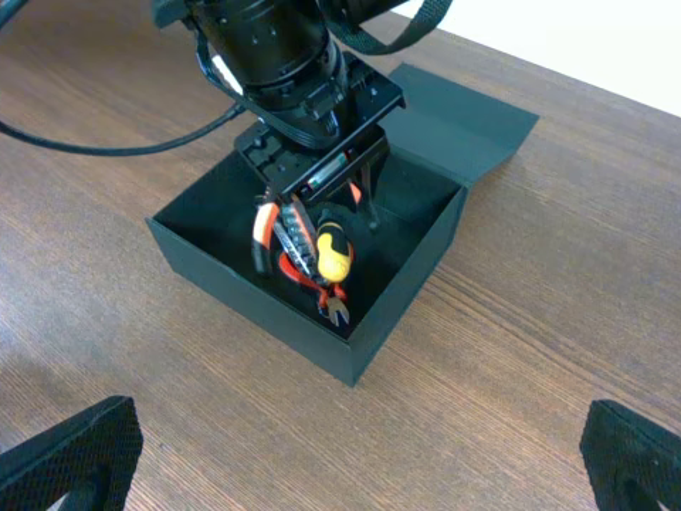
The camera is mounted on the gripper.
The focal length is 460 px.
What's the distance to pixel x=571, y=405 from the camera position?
Its depth is about 362 mm.
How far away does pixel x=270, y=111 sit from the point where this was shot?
Approximately 264 mm.
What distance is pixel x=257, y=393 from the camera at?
Somewhere near 373 mm.
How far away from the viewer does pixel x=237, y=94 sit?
The depth is 263 mm.
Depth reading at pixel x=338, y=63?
259 mm, roughly.
